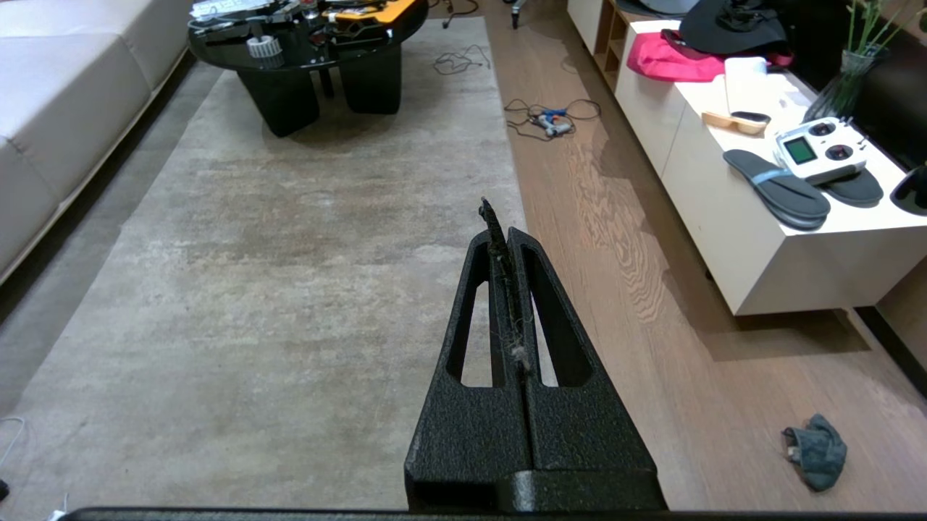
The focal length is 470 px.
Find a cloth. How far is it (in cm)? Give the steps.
Position in the image: (816, 451)
Endpoints: (794, 467), (839, 435)
Size in pixels = sqrt((839 - 794)^2 + (467 - 435)^2) = 55 px
Real size ≈ 12.4 cm
Distance = focal length * real size / size in pixels = 470 * 12.4 / 55 = 106.0 cm
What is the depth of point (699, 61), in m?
1.462
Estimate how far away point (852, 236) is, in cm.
102.3
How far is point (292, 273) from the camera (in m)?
1.491
